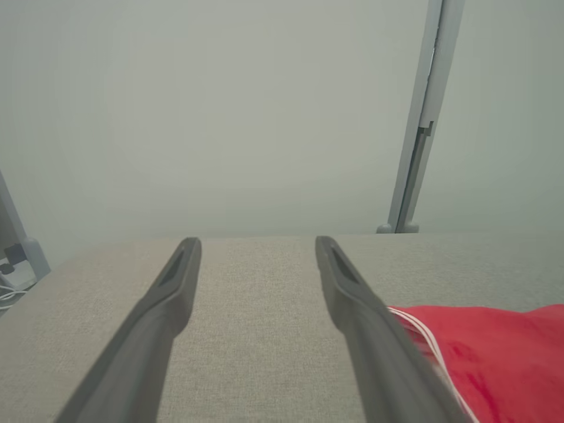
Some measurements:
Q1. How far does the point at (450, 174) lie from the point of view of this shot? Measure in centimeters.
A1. about 75 centimeters

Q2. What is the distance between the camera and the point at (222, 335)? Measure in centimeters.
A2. about 27 centimeters

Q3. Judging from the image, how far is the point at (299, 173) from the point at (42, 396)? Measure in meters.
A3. about 0.61 meters

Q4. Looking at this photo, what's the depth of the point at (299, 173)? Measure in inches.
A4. about 28 inches

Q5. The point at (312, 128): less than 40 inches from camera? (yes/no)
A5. yes

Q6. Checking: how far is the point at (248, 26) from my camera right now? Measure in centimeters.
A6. about 58 centimeters

